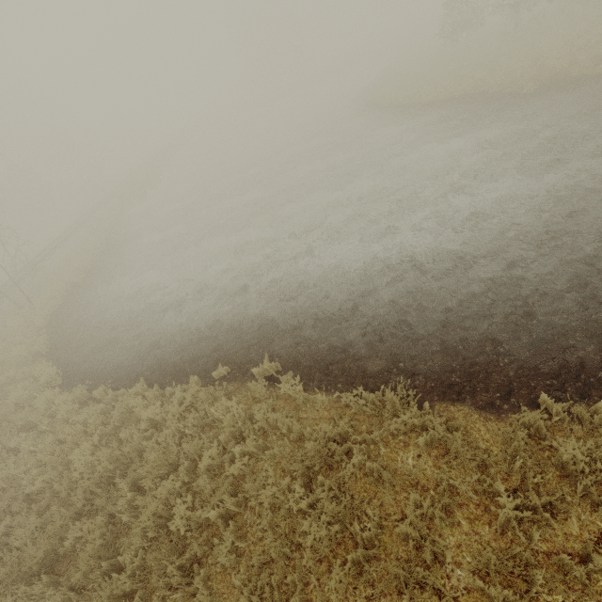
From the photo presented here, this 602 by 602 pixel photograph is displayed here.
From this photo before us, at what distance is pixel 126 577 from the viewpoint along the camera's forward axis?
177 inches

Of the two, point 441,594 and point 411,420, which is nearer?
point 441,594

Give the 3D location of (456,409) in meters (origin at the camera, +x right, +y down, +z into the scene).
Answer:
(2.46, 1.72, 4.75)

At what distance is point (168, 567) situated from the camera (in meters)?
4.42

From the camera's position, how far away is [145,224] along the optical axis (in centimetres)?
2119

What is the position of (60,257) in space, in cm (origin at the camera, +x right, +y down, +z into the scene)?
(-1641, -299, 2055)

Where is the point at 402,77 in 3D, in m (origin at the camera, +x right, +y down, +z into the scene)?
(7.84, -17.33, 23.34)

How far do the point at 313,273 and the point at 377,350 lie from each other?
3712 mm

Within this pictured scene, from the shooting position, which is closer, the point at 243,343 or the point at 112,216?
the point at 243,343

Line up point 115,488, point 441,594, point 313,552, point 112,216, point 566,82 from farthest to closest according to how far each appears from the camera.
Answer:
point 112,216 > point 566,82 > point 115,488 > point 313,552 > point 441,594

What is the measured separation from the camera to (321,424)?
4.97 metres

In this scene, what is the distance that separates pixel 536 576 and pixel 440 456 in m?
1.46

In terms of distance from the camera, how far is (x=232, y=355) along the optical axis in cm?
768

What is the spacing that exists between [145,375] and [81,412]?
1716mm

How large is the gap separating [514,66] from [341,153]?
924cm

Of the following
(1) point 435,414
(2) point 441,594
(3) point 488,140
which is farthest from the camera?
(3) point 488,140

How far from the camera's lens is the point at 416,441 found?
170 inches

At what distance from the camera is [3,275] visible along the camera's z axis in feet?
77.4

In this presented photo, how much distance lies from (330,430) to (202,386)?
3712 mm

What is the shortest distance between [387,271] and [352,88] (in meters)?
31.3

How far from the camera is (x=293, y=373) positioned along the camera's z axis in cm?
650

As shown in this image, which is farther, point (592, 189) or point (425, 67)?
point (425, 67)
